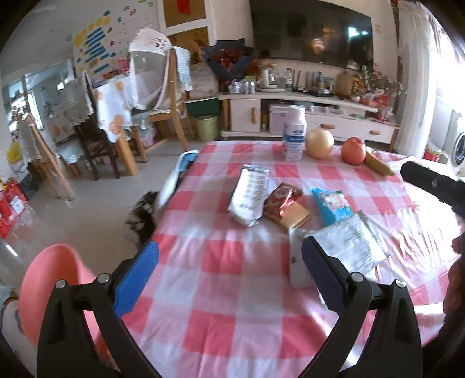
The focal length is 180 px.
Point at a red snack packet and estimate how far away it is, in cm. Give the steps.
Pixel: (284, 194)
Edge pixels: (267, 216), (293, 186)
Size in the image = √((293 - 267)² + (216 - 186)²) = 40 px
Actual size ≈ 6.8 cm
Distance from the camera = focal length × actual size / size in the image = 180 × 6.8 / 40 = 30.6 cm
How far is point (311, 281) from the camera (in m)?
0.183
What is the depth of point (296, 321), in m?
0.159
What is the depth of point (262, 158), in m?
0.447
